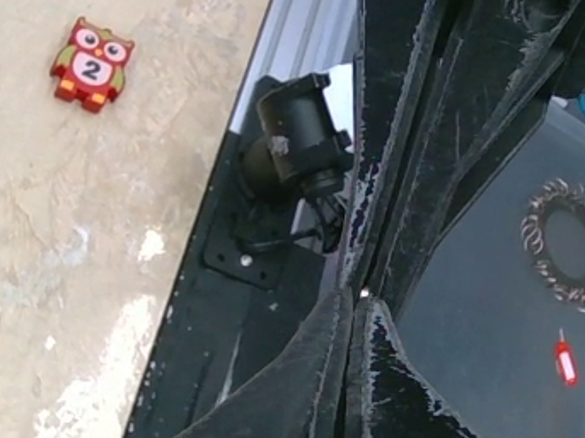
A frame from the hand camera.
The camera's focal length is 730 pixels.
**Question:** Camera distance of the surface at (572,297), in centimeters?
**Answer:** 83.1 centimeters.

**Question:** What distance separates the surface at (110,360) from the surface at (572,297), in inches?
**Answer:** 20.9 inches.

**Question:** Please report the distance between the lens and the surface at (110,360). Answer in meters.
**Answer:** 0.570 meters.

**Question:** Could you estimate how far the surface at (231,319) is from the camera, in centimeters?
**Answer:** 61.8 centimeters.

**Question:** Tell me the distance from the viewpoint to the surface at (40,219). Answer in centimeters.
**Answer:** 57.6 centimeters.

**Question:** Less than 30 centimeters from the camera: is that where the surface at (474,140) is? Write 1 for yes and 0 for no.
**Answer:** 1

